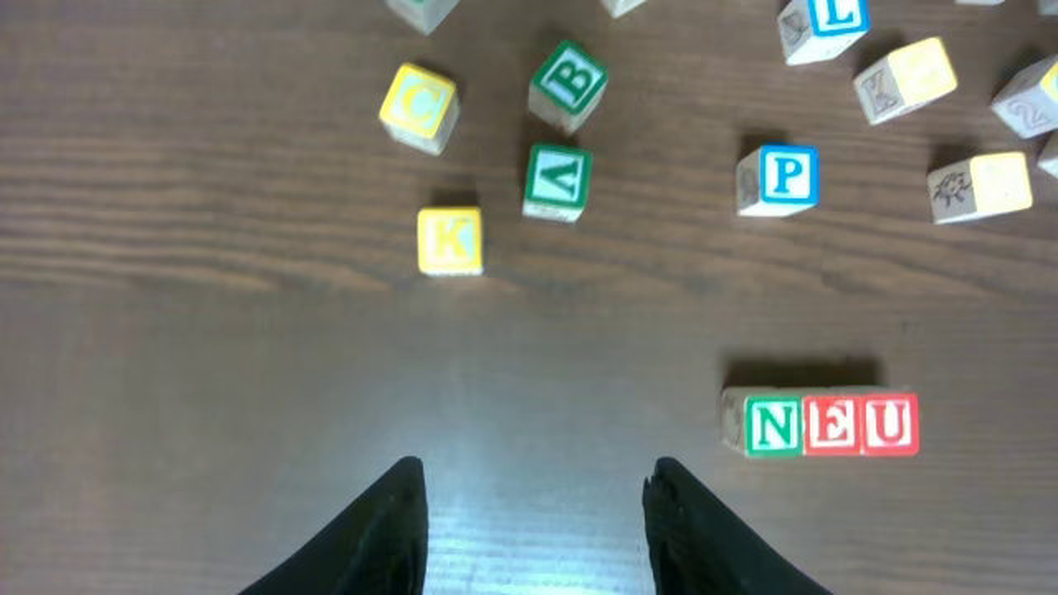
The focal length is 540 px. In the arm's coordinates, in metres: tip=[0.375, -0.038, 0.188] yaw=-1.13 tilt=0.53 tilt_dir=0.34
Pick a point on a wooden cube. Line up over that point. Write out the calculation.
Wooden cube: at (420, 106)
Spot straight below the gripper: (507, 386)
Offset right in the image: about -0.046 m
Offset up in the image: about 0.140 m
Image right, in the arm's axes = (cos(yaw), sin(yaw)) = (cos(-1.13), sin(-1.13)) = (0.427, -0.904)
Image up, in the arm's axes = (-sin(yaw), cos(yaw)) = (0.904, 0.427)
Move = offset right * image right + offset up * image up = -0.046 * (0.427, -0.904) + 0.140 * (0.904, 0.427) = (0.107, 0.101) m
Target = tip + move = (0.375, -0.038) + (0.107, 0.101) = (0.482, 0.063) m
Distance to move = sqrt(0.107^2 + 0.101^2) = 0.147 m
Lined up already (within 0.02 m)? 0.147 >= 0.02, so no
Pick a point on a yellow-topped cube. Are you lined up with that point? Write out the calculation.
Yellow-topped cube: at (450, 223)
Spot straight below the gripper: (507, 386)
Offset right in the image: about -0.030 m
Offset up in the image: about 0.082 m
Image right, in the arm's axes = (cos(yaw), sin(yaw)) = (cos(-1.13), sin(-1.13)) = (0.427, -0.904)
Image up, in the arm's axes = (-sin(yaw), cos(yaw)) = (0.904, 0.427)
Move = offset right * image right + offset up * image up = -0.030 * (0.427, -0.904) + 0.082 * (0.904, 0.427) = (0.061, 0.062) m
Target = tip + move = (0.375, -0.038) + (0.061, 0.062) = (0.436, 0.024) m
Distance to move = sqrt(0.061^2 + 0.062^2) = 0.087 m
Lined up (within 0.02 m)? 0.087 >= 0.02, so no
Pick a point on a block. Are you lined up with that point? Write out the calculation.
Block: at (910, 80)
Spot straight below the gripper: (507, 386)
Offset right in the image: about 0.207 m
Offset up in the image: about 0.164 m
Image right, in the arm's axes = (cos(yaw), sin(yaw)) = (cos(-1.13), sin(-1.13)) = (0.427, -0.904)
Image up, in the arm's axes = (-sin(yaw), cos(yaw)) = (0.904, 0.427)
Move = offset right * image right + offset up * image up = 0.207 * (0.427, -0.904) + 0.164 * (0.904, 0.427) = (0.237, -0.117) m
Target = tip + move = (0.375, -0.038) + (0.237, -0.117) = (0.612, -0.155) m
Distance to move = sqrt(0.237^2 + (-0.117)^2) = 0.264 m
Lined up (within 0.02 m)? 0.264 >= 0.02, so no
